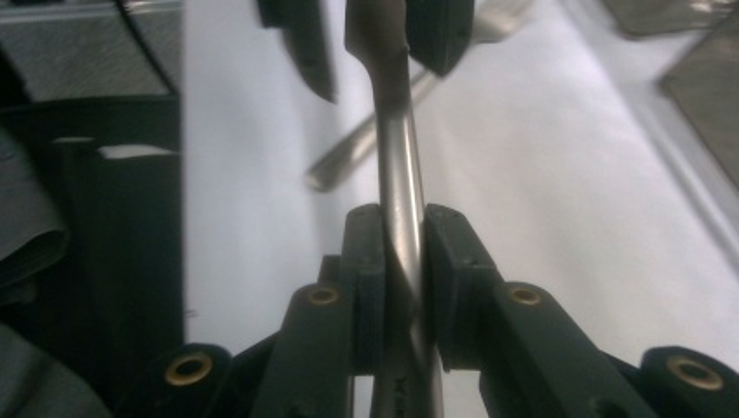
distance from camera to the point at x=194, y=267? 14.2 centimeters.
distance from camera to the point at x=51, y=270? 18.7 centimeters.
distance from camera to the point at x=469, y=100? 19.1 centimeters.
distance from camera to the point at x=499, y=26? 21.6 centimeters.
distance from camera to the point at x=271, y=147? 16.8 centimeters.
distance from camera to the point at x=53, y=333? 17.4 centimeters.
